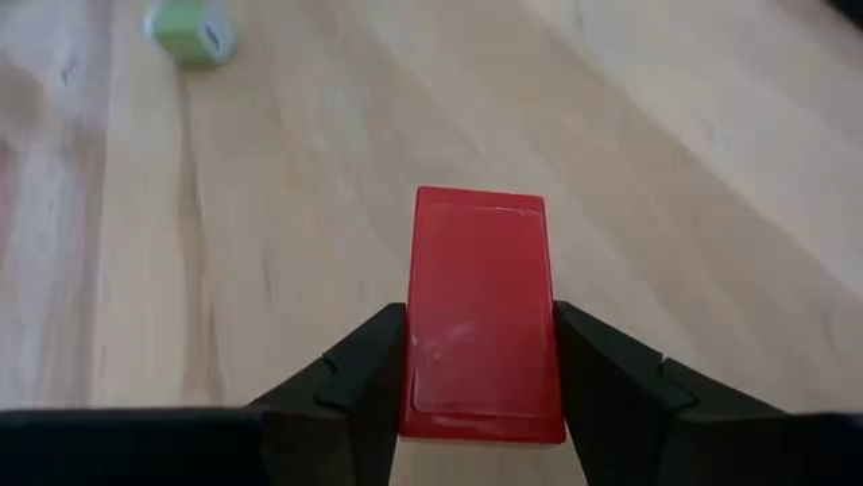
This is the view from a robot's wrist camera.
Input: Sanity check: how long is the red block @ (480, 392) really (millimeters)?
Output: 59
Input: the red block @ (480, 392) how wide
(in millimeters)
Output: 33
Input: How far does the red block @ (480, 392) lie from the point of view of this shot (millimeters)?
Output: 91
